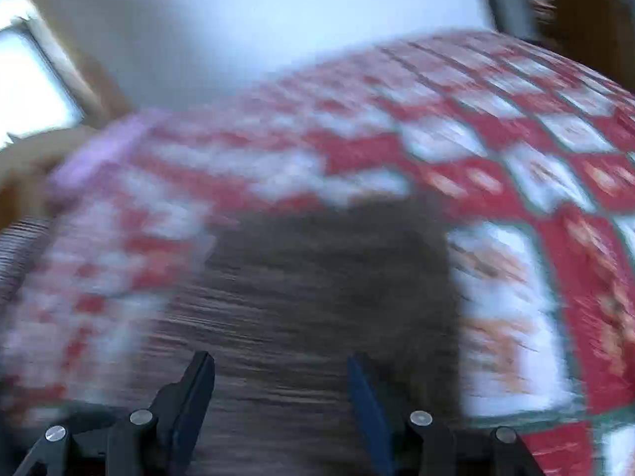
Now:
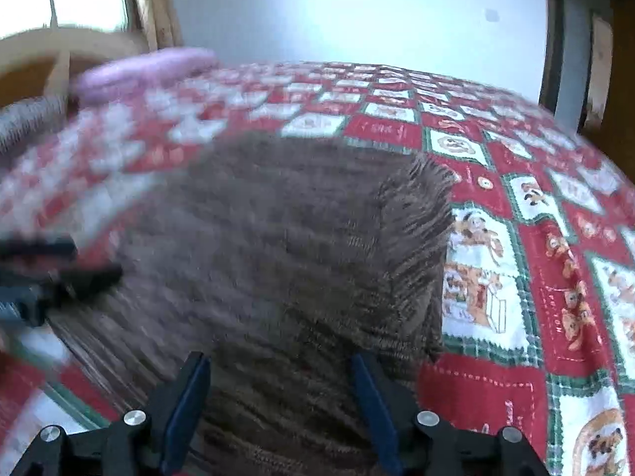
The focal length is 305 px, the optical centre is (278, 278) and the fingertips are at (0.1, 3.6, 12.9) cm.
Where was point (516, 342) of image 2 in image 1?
[555, 399]
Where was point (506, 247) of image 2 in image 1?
[528, 268]
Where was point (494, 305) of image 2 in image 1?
[527, 360]
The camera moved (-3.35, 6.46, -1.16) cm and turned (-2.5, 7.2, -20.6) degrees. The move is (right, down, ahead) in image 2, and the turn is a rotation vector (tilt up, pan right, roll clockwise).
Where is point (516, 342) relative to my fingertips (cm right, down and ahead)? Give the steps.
In image 1: (555, 399)
Lens distortion: too large to triangulate
Depth ≈ 12.9 cm
Right of the camera ≈ 13.3 cm
Down from the camera ≈ 3.6 cm
From the fingertips = (right, down, depth) − fingertips = (13.3, 3.6, 12.9) − (0.1, 3.6, 12.9) = (13.2, 0.0, 0.0) cm
Between the fingers? no
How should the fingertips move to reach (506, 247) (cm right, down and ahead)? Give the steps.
In image 1: (528, 268)
Lens distortion: too large to triangulate
Depth ≈ 18.2 cm
Right of the camera ≈ 17.2 cm
Down from the camera ≈ -2.4 cm
From the fingertips = (right, down, depth) − fingertips = (17.2, -2.4, 18.2) − (0.1, 3.6, 12.9) = (17.1, -6.0, 5.3) cm
Between the fingers? no
